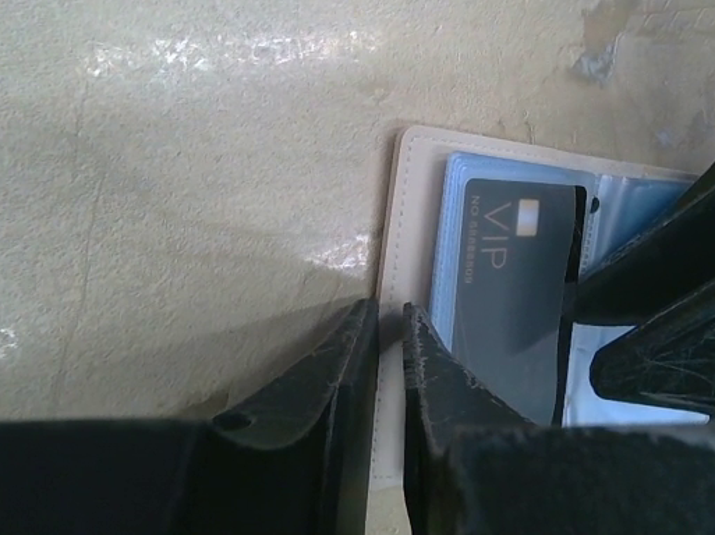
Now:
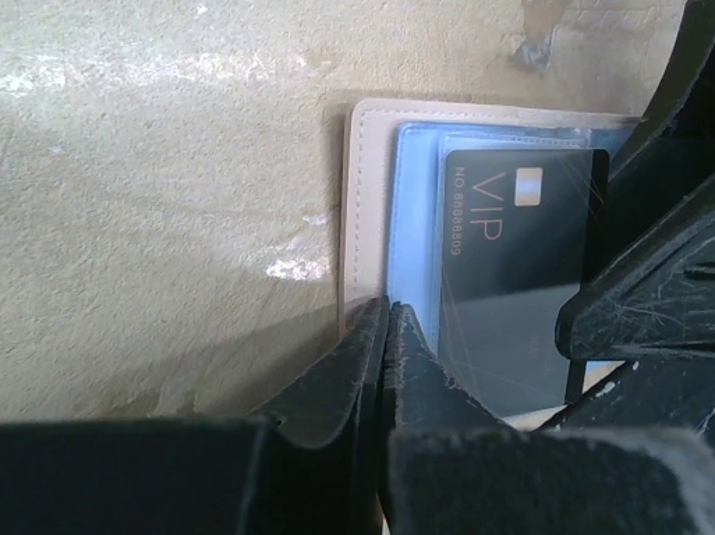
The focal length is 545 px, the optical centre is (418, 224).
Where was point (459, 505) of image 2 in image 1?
on the gripper
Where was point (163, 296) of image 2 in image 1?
[231, 309]
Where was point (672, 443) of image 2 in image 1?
on the gripper
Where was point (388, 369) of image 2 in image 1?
on the gripper
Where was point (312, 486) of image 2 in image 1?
on the gripper
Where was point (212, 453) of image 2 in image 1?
on the gripper
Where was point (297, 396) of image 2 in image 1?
on the gripper
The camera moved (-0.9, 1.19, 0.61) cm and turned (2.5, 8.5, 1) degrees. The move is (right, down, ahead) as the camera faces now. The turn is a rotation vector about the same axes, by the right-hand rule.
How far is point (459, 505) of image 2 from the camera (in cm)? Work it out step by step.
Match in image 1: it moves with the camera, so can't triangulate
Depth: about 3.0 cm
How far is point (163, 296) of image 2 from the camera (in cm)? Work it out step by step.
Match in image 1: (231, 309)
Lens distortion: small
Corrected for the turn = (231, 309) rotated by (-2.5, -8.5, -1) degrees = (135, 344)
Parallax in y = 344 - 296 = 48 px
Pixels from centre = 344 - 224 = 120 px
Depth = (focal length * move down - pixels from centre * move ahead) / parallax = (545 * 1.19 - 120 * 0.61) / 48 = (648.55 - 73.2) / 48 = 575.35 / 48 = 12.0 cm
